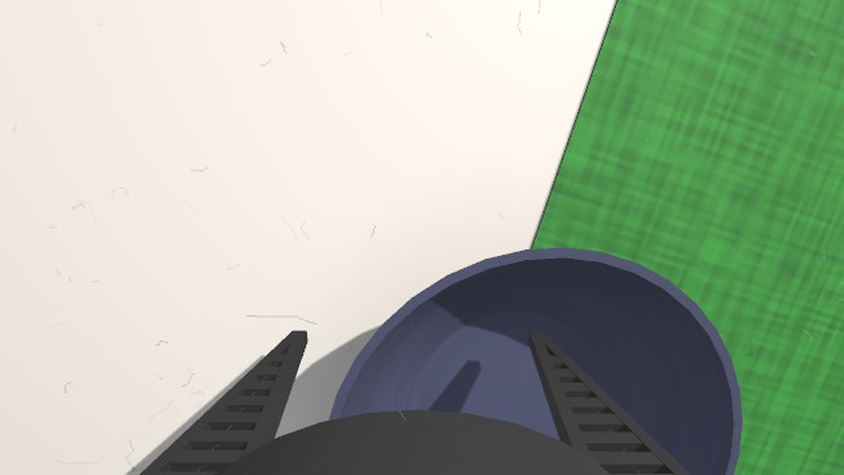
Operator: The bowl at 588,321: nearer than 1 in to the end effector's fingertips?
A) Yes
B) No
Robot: B
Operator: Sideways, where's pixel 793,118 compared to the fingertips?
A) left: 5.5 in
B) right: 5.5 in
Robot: B
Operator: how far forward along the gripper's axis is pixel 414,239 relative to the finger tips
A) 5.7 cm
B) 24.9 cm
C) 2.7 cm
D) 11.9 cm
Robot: C
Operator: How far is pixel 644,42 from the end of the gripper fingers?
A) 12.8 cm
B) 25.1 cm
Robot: A
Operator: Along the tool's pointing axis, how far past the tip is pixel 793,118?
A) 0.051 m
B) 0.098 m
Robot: A
